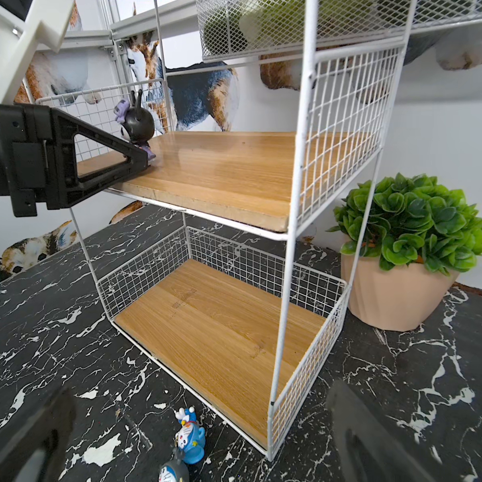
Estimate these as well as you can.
Along the approach vector, what's the offset from the TCP to the cat toy @ (131,116), in cm? No need to be exact.
roughly 21 centimetres

What is the projected distance from the fingertips to the bottom board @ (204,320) along the approach direction, in cm? No need to be exact.
roughly 26 centimetres

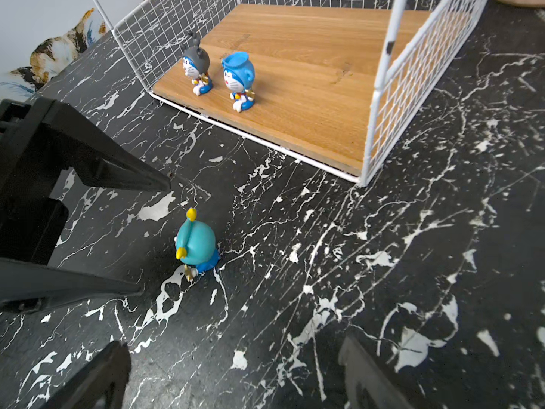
Along the approach vector, what's the offset from the TCP to the teal-hooded blue-and-white toy @ (198,252), in cm? No need to be exact.
roughly 7 centimetres

What is the projected distance from the fingertips to the cat toy @ (195,60) along the approach direction, in cm? No need to be exact.
roughly 23 centimetres

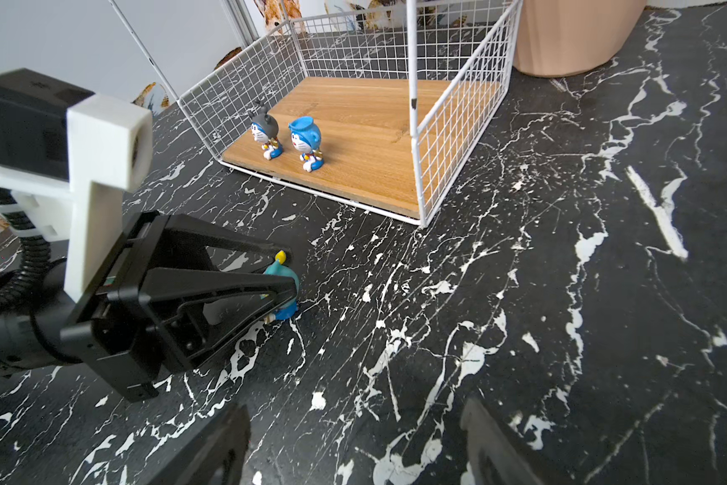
Along the approach vector, what's the offset from the TCP to the cat toy @ (264,123), in cm? No need to be exact.
roughly 27 centimetres

What is the projected distance from the fingertips to the teal-hooded blue-and-white toy @ (306,133) along the approach direction, in cm? No need to be exact.
roughly 22 centimetres

